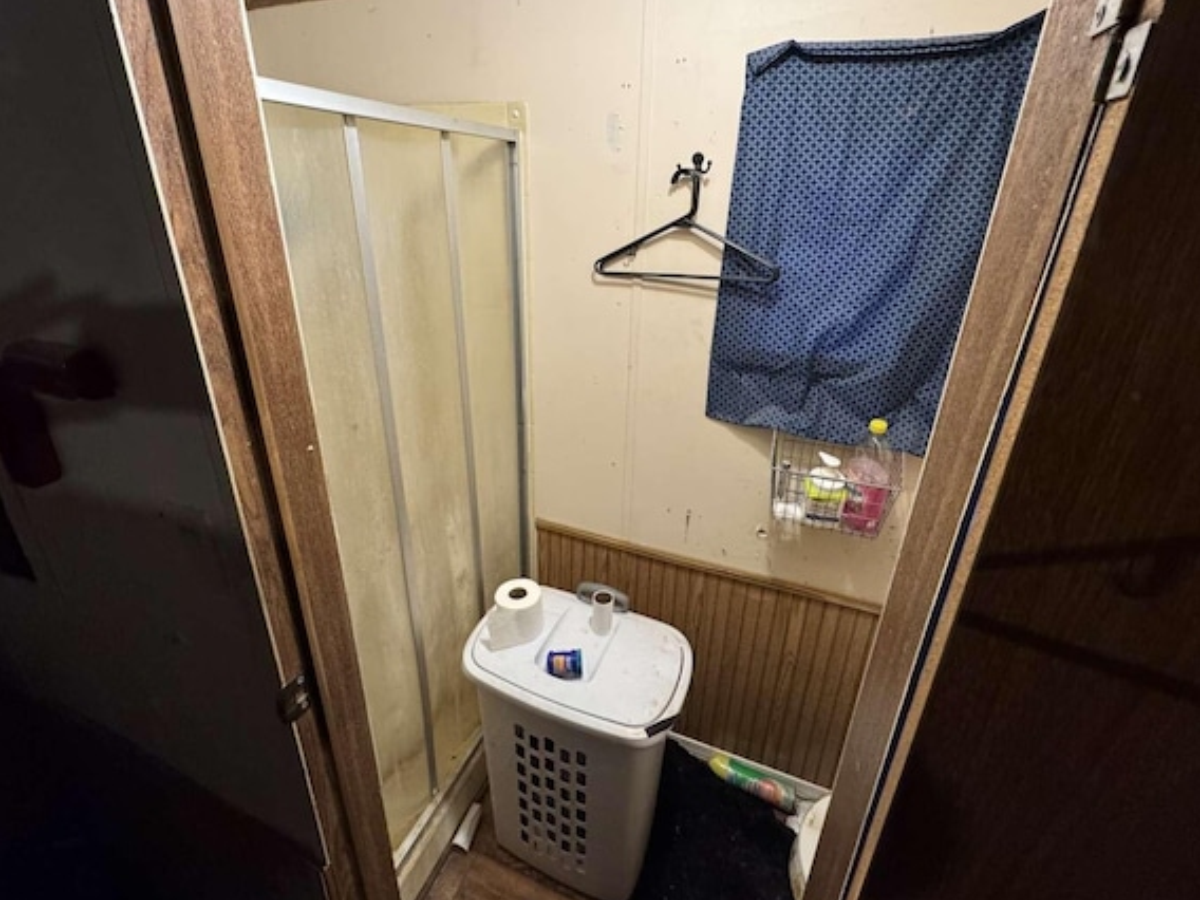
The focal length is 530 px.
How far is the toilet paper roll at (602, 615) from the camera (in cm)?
135.1
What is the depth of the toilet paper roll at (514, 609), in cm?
130.3
